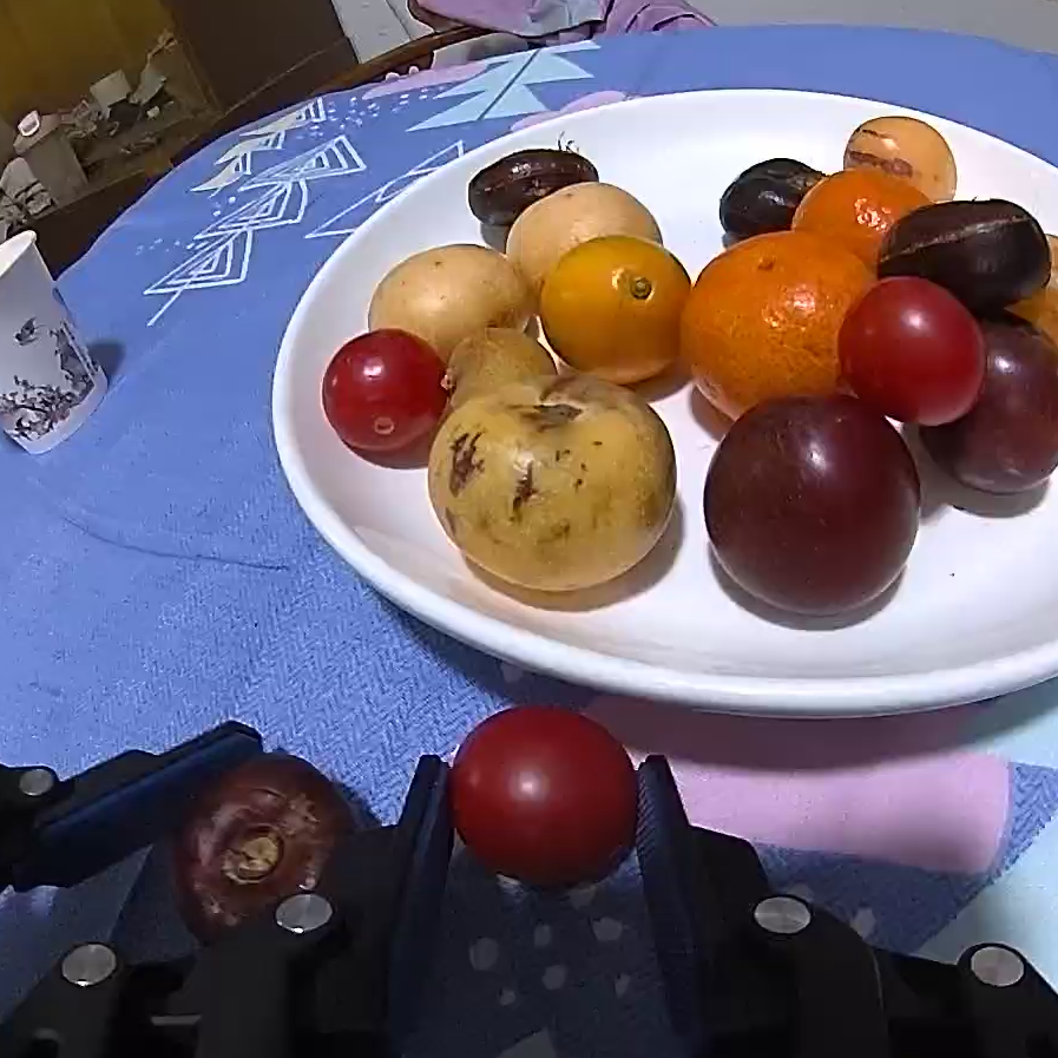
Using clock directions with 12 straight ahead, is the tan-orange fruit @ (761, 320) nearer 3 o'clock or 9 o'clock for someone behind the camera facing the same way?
3 o'clock

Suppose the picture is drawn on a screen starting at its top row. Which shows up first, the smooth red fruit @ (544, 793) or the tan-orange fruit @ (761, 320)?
The tan-orange fruit

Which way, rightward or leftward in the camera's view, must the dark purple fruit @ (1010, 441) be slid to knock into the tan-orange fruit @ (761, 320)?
Leftward

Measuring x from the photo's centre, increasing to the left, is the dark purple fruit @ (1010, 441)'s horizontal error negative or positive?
Negative

